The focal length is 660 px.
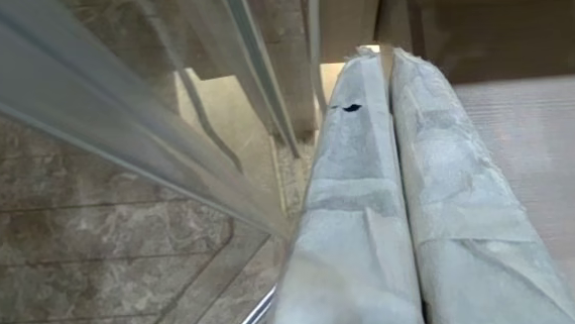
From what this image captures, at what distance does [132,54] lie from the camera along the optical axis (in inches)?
37.74

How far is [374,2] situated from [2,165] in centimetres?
61.5

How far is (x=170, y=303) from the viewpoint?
0.902 m

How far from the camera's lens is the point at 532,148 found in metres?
0.682

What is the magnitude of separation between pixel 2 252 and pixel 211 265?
0.937 ft

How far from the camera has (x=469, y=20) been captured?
705mm

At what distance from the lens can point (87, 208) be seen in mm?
933

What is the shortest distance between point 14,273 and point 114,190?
16.8cm

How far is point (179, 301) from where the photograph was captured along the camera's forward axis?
90.3cm

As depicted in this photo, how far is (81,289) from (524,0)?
0.674 metres

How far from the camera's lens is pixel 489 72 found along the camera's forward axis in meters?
0.696

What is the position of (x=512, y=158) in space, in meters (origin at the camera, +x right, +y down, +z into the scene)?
(0.236, -0.003, 0.681)

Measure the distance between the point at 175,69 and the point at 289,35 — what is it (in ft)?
1.542

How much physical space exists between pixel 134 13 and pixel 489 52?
535 mm

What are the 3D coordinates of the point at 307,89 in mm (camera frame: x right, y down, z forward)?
(18, -79, 700)

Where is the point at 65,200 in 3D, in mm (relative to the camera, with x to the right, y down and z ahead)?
(-313, 52, 937)

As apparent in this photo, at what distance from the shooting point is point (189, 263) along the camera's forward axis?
0.912 metres

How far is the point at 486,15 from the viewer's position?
70.4cm
